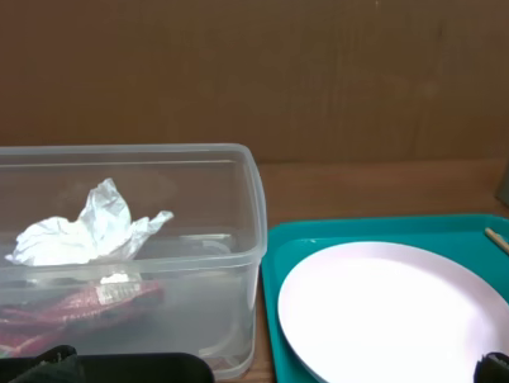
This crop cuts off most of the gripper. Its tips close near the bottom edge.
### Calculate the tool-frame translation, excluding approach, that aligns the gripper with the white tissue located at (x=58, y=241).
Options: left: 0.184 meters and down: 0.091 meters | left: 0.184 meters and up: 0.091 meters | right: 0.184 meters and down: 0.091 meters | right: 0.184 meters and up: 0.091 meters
left: 0.184 meters and down: 0.091 meters

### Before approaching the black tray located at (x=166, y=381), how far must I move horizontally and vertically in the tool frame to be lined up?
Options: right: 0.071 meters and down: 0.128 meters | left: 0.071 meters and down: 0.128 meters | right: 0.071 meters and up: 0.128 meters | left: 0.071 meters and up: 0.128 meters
left: 0.071 meters and down: 0.128 meters

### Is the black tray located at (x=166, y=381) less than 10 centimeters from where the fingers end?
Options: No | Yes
No

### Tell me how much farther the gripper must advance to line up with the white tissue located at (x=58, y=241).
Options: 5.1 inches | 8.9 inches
8.9 inches

